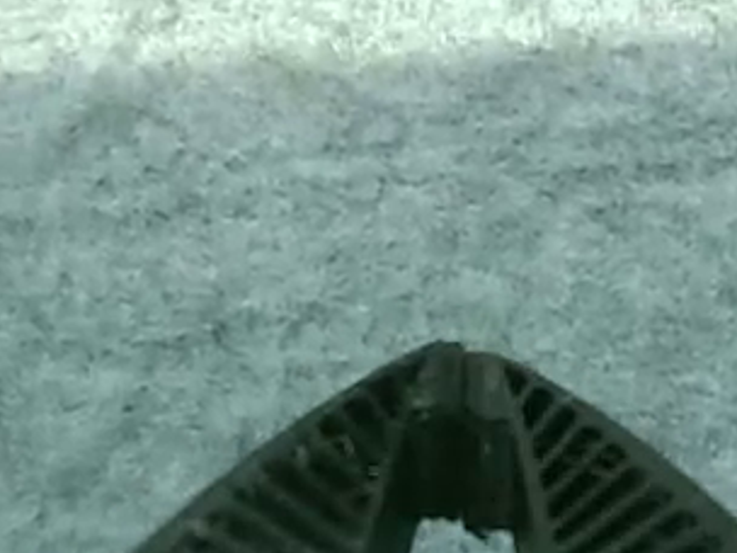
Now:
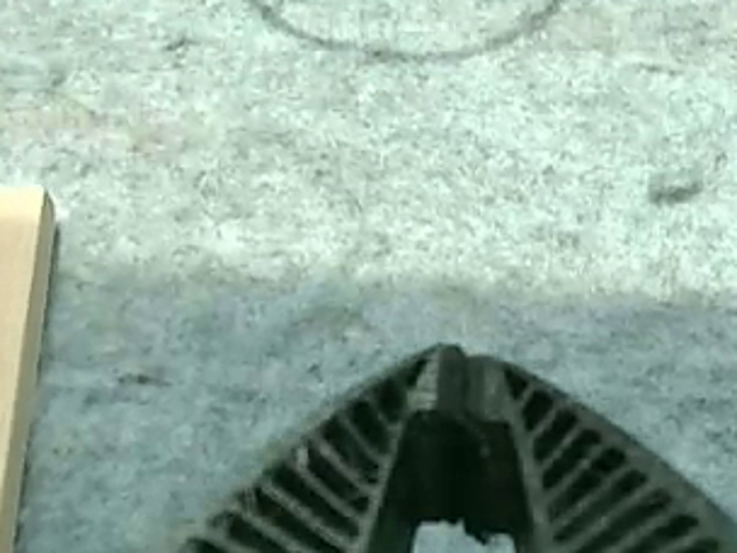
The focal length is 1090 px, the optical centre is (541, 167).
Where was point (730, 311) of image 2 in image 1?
[615, 51]
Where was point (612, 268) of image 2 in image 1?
[464, 8]
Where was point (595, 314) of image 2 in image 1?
[445, 74]
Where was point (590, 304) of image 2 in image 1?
[439, 61]
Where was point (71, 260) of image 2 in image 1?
out of view
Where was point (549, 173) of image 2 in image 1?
out of view
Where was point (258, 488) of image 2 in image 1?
on the gripper
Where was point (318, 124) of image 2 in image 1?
out of view
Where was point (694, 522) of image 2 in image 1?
on the gripper
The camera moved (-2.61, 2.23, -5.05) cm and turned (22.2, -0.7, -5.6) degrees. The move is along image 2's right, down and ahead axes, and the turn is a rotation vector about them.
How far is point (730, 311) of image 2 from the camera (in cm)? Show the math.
Match in image 1: (615, 51)
Lens distortion: small
Corrected for the turn = (615, 51) rotated by (-22.2, 0.7, 5.6) degrees = (621, 491)
Parallax in y = 491 - 311 = 180 px
Pixels from centre = 491 - 167 = 324 px
Depth = (focal length · move down - pixels from centre · move ahead) / parallax = (1090 · 2.23 - 324 · (-5.05)) / 180 = (2430.7 - (-1636.2)) / 180 = 4066.9 / 180 = 22.6 cm
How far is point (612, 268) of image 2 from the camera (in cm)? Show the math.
Match in image 1: (464, 8)
Lens distortion: small
Corrected for the turn = (464, 8) rotated by (-22.2, 0.7, 5.6) degrees = (471, 430)
Parallax in y = 430 - 268 = 162 px
Pixels from centre = 430 - 167 = 263 px
Depth = (focal length · move down - pixels from centre · move ahead) / parallax = (1090 · 2.23 - 263 · (-5.05)) / 162 = (2430.7 - (-1328.15)) / 162 = 3758.85 / 162 = 23.2 cm
